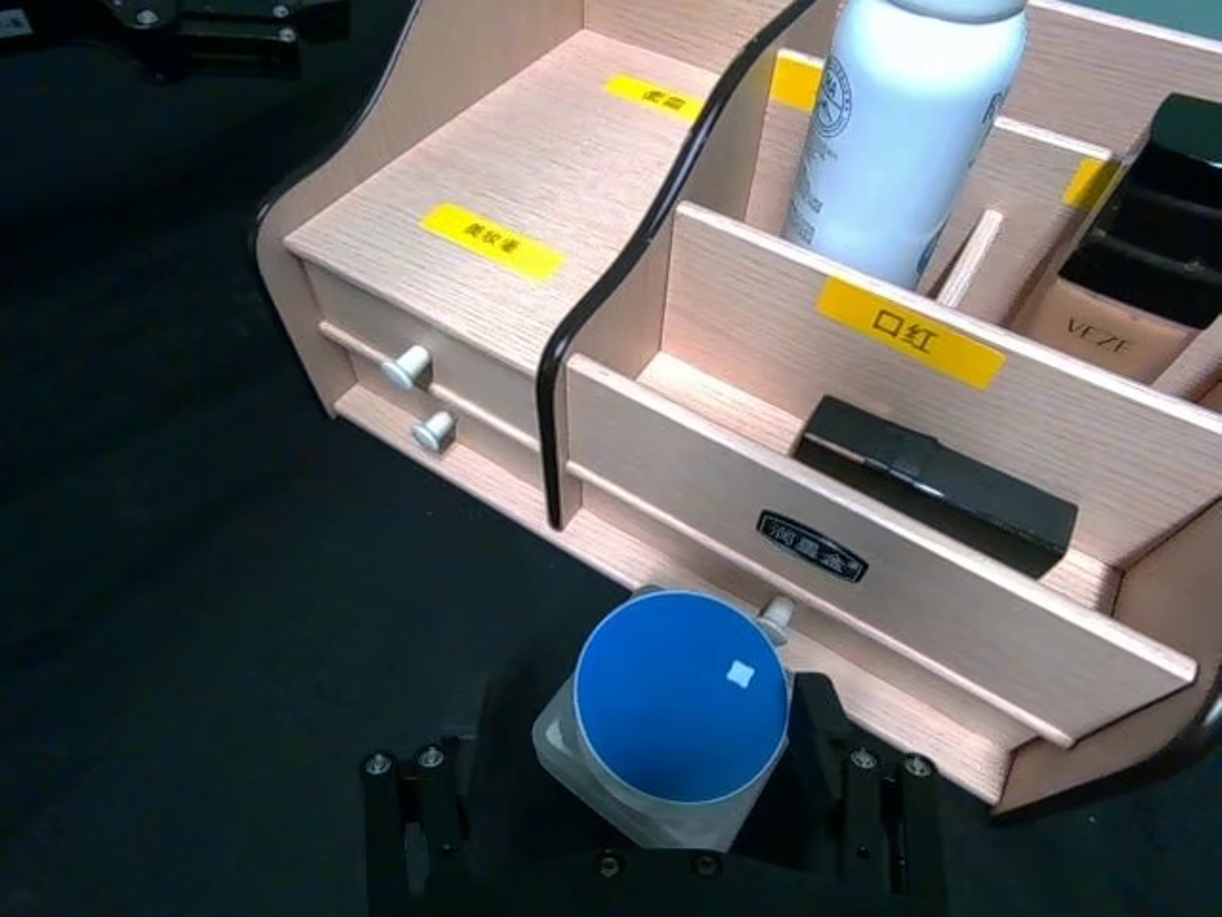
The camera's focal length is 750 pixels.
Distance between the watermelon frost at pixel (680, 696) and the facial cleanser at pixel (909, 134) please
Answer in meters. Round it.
0.15

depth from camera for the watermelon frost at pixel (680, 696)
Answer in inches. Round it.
7

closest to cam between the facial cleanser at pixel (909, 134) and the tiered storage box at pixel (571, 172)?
facial cleanser

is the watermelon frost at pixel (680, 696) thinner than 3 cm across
No.

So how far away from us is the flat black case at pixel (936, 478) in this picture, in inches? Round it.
8

